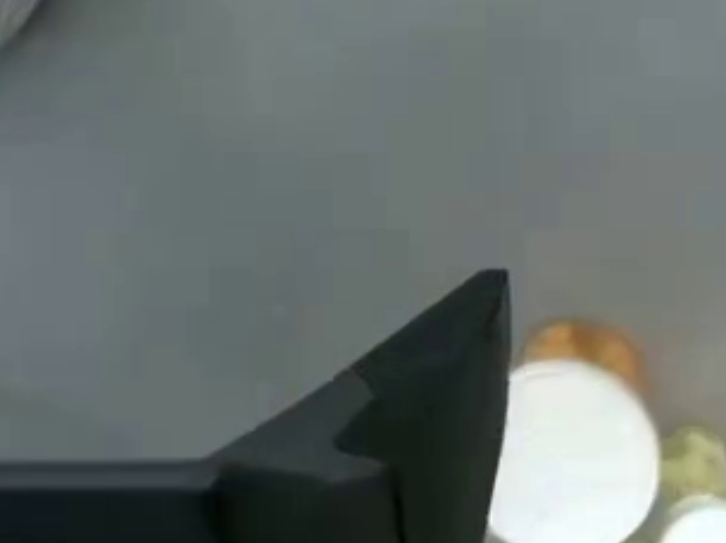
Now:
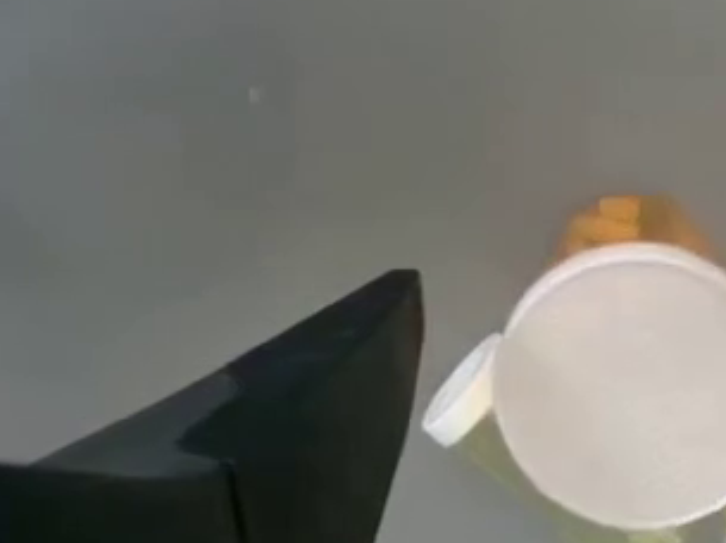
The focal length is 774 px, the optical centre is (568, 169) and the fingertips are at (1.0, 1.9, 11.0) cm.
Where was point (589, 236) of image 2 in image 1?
[533, 355]
